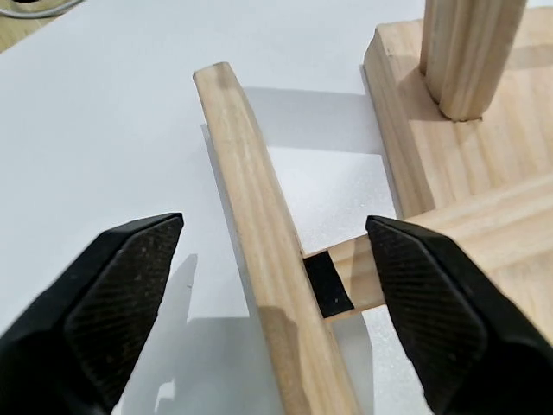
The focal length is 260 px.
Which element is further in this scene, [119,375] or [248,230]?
[248,230]

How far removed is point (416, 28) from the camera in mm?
143

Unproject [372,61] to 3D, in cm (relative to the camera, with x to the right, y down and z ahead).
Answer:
(5.9, -9.2, 15.8)

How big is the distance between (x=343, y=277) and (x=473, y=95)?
9.5cm

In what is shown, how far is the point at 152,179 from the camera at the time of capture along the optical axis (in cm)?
16.0

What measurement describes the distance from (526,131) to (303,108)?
4.37 inches

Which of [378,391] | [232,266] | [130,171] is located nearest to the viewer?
[378,391]

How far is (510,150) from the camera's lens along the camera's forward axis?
114 mm

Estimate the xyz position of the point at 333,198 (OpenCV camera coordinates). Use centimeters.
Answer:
(3.3, -0.9, 14.3)

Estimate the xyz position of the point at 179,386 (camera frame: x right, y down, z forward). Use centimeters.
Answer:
(-4.2, 7.6, 11.6)

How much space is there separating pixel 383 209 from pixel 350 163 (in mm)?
32

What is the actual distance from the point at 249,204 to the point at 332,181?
0.189 feet

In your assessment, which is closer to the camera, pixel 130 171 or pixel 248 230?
pixel 248 230

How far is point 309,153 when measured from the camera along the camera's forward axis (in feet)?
0.508

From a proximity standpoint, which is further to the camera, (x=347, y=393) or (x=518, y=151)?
(x=518, y=151)

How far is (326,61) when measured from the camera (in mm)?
178

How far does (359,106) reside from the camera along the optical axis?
0.163 meters

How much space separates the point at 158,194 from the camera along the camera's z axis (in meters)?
0.156

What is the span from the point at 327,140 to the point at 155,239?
115mm

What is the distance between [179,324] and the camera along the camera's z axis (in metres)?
0.127

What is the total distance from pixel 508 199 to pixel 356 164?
68 millimetres

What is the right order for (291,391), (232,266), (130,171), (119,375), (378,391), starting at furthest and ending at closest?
(130,171), (232,266), (378,391), (291,391), (119,375)

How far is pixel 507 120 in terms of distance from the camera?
0.391ft
